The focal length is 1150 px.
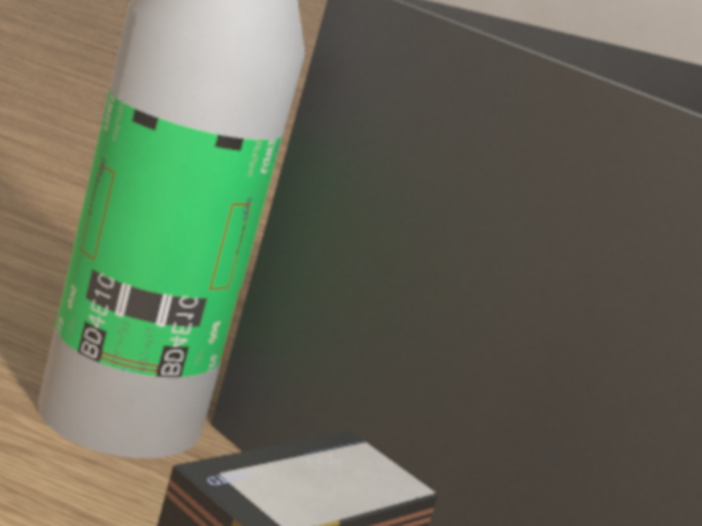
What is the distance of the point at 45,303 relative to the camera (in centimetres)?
64.3

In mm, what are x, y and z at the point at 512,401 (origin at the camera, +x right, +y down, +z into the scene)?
(61, 52, 429)

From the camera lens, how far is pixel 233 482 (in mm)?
331

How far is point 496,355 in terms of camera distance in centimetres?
43.5

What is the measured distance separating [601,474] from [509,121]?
0.13 metres

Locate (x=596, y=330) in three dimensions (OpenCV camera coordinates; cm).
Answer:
(8.7, 2.4, 40.2)

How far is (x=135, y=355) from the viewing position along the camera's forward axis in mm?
495

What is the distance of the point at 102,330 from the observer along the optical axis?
1.622 feet

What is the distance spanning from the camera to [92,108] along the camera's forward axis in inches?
43.45

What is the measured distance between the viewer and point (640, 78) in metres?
0.67

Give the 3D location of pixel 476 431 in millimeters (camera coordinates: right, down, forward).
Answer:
(48, 65, 442)

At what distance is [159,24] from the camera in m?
0.46

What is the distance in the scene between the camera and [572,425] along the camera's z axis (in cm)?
41.0
